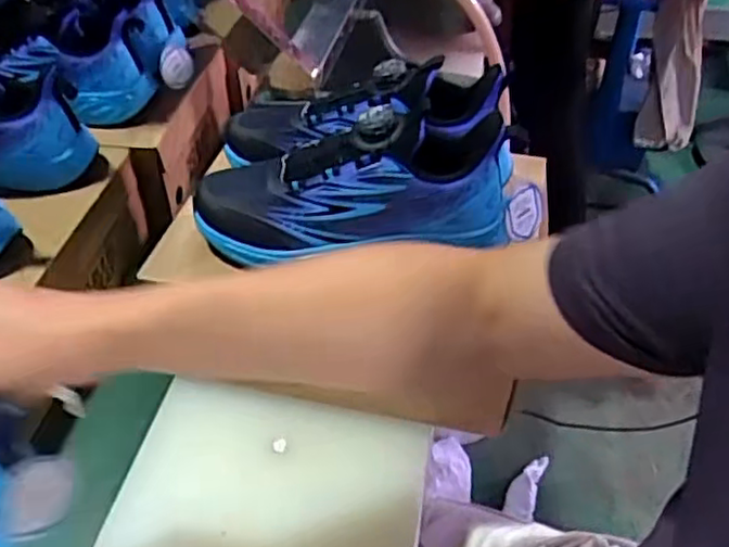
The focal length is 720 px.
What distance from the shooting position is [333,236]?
22.27 inches

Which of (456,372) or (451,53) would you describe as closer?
(456,372)

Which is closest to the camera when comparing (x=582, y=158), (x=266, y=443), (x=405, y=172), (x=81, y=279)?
(x=405, y=172)

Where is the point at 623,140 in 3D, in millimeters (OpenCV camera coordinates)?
(687, -353, 1923)

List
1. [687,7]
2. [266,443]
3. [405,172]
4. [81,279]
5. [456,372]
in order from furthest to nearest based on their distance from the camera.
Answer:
[687,7] > [81,279] > [266,443] > [405,172] > [456,372]

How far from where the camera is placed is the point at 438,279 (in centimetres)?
42.1

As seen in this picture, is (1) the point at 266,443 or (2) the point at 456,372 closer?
(2) the point at 456,372

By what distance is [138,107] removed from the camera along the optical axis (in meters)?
0.82

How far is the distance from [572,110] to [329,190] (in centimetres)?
142.5

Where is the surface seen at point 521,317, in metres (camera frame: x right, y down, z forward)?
(0.090, 0.025, 0.414)

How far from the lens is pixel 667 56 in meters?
1.65

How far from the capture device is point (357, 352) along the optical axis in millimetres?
424

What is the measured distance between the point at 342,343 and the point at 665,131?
164.4cm

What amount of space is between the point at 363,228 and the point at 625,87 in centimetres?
155.3

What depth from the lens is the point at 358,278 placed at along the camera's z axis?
42.3cm

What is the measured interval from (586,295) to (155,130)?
59.9 centimetres

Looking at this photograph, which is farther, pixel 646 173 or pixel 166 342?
pixel 646 173

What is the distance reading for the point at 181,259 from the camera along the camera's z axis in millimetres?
601

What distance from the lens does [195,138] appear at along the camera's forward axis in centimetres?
89.1

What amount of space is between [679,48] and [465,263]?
4.782 feet

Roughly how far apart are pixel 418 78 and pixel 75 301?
339 mm

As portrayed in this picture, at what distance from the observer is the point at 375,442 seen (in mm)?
610

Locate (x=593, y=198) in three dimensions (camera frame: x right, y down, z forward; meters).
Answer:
(0.623, -0.205, 1.966)
